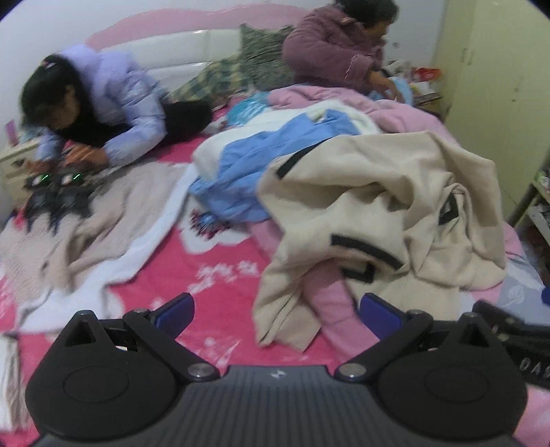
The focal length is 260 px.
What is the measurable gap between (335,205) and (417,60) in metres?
1.77

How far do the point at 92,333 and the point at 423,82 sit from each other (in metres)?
1.91

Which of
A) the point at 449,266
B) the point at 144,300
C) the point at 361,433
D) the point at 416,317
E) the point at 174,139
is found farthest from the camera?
the point at 174,139

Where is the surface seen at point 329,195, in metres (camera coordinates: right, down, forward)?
(0.079, -0.058, 0.383)

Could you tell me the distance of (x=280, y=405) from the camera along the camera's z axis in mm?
47

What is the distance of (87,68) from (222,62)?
75.1 centimetres

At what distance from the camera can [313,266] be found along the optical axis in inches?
15.89

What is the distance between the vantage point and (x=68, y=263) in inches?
17.54

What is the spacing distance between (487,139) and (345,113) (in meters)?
1.32

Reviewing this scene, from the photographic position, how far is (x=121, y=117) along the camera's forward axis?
0.70m

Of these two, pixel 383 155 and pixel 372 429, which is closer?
pixel 372 429

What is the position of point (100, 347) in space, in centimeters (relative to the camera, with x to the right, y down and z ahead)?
(-5.4, 3.5, 5.8)

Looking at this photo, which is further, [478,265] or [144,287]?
[144,287]

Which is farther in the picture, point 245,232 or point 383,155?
point 245,232

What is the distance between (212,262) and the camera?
0.54 m

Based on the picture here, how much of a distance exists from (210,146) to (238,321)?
1.193 feet

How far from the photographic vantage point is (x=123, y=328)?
8.0cm

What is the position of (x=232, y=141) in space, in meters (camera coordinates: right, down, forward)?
(-0.091, -0.189, 0.495)

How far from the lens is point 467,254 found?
302mm

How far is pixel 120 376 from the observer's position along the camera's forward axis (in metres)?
0.05

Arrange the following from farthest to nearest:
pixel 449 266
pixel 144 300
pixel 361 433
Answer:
pixel 144 300 → pixel 449 266 → pixel 361 433

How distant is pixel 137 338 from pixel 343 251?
0.919ft

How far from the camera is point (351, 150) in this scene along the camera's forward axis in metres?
0.35
